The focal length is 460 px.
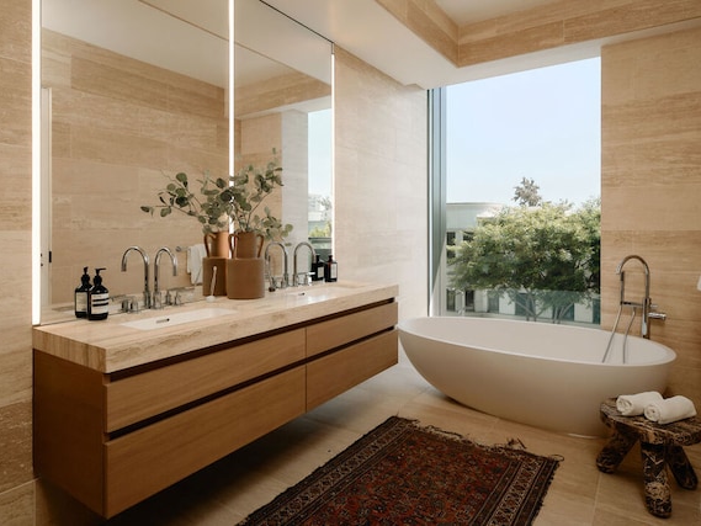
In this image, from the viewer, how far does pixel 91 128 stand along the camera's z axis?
6.39 feet

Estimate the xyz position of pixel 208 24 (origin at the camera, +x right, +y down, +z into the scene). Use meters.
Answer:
(-0.75, -1.27, 2.48)

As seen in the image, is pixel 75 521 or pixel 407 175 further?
pixel 407 175

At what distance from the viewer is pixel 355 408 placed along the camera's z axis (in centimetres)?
307

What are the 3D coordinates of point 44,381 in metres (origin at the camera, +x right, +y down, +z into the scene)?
(-1.07, 0.42, 1.67)

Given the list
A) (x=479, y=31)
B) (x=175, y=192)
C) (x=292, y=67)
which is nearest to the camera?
(x=175, y=192)

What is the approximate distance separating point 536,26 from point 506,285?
2103mm

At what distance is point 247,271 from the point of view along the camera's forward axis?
2362mm

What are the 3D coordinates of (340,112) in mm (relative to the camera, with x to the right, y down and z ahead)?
(-69, -1089, 3360)

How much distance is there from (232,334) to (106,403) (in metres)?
0.52

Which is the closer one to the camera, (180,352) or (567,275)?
(180,352)

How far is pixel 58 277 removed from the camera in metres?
1.85

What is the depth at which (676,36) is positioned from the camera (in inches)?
118

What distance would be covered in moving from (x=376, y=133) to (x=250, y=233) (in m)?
1.78

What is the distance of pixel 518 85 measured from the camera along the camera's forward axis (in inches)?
159

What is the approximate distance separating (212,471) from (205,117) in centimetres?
179

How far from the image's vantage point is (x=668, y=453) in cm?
207

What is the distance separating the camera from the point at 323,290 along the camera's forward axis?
281 cm

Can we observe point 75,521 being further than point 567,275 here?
No

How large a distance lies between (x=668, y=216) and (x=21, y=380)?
367 cm

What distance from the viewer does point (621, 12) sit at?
9.97 feet

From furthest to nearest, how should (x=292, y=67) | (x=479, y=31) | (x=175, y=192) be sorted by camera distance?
1. (x=479, y=31)
2. (x=292, y=67)
3. (x=175, y=192)

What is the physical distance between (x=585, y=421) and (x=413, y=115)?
2948 millimetres
